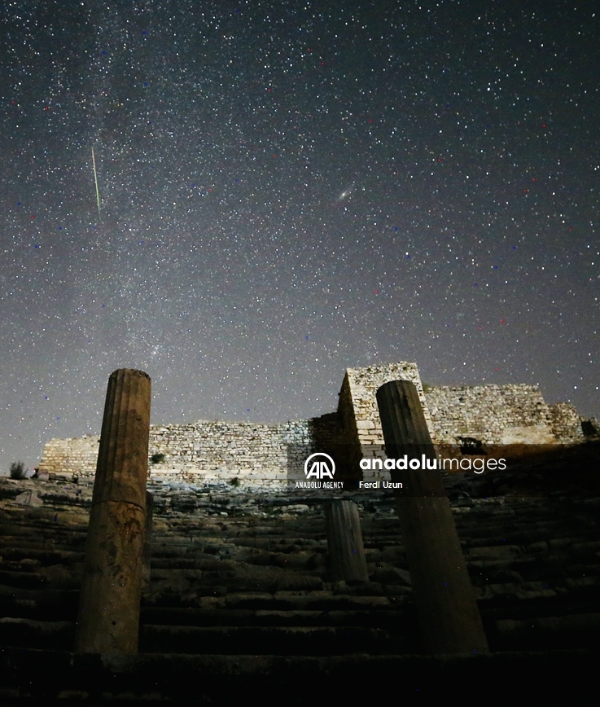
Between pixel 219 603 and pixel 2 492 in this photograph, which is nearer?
pixel 219 603

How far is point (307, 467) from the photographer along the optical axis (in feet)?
69.3

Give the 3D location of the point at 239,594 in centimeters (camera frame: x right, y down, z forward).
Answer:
(-60, 237, 537)

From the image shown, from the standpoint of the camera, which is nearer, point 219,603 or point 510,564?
point 219,603

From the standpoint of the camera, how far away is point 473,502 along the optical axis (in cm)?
1116

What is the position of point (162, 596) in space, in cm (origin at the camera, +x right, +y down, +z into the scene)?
(-133, 235, 526)

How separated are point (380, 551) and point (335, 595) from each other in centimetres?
246

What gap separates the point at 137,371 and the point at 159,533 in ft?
12.3

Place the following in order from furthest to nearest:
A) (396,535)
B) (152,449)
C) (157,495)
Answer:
(152,449) → (157,495) → (396,535)

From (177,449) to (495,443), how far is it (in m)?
12.6

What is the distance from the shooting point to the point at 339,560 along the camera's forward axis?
6.54m

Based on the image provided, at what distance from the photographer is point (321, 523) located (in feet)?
31.5

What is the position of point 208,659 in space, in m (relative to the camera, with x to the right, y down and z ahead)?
(-0.65, 2.16, 3.86)

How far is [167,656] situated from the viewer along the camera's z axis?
386cm

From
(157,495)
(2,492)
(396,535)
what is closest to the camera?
(396,535)

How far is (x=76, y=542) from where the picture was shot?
7.30 m

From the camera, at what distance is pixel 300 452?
21236 millimetres

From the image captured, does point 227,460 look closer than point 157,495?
No

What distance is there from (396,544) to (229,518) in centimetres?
371

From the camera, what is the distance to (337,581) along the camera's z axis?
6093mm

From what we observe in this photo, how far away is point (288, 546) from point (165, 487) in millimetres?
7674

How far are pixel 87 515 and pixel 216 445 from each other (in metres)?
11.7

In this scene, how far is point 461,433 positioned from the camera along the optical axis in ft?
72.1
